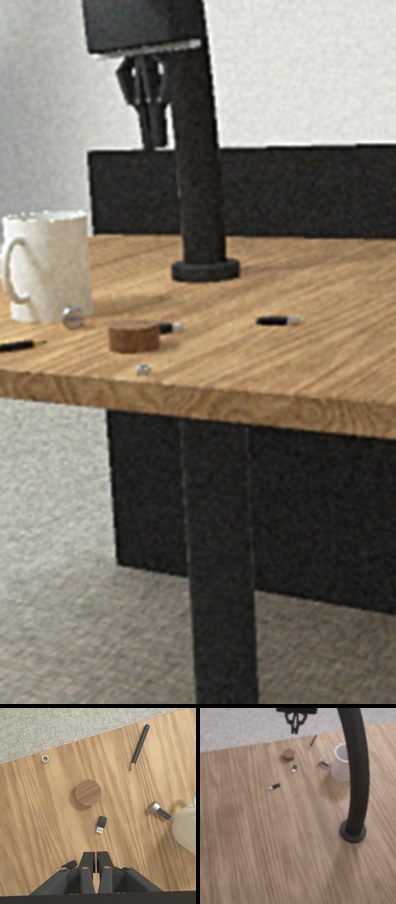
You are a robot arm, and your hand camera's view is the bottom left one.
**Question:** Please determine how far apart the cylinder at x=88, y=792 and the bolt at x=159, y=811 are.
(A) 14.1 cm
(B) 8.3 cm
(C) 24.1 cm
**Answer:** (A) 14.1 cm

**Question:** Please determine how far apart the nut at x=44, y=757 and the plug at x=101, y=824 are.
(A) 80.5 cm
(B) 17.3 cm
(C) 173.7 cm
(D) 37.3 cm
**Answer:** (B) 17.3 cm

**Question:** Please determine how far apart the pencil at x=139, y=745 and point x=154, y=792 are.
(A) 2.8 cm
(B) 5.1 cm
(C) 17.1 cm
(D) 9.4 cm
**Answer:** (D) 9.4 cm

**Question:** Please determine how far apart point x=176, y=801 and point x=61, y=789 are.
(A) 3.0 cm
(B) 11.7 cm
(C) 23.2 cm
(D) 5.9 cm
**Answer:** (C) 23.2 cm

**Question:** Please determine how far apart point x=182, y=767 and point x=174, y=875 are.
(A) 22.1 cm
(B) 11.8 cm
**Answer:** (A) 22.1 cm

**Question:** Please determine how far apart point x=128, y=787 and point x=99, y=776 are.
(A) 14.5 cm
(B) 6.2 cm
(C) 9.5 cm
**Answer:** (B) 6.2 cm

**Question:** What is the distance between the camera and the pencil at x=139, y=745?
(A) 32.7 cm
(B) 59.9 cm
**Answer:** (A) 32.7 cm

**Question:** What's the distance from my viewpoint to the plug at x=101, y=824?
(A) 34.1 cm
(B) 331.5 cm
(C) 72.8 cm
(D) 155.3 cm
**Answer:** (A) 34.1 cm

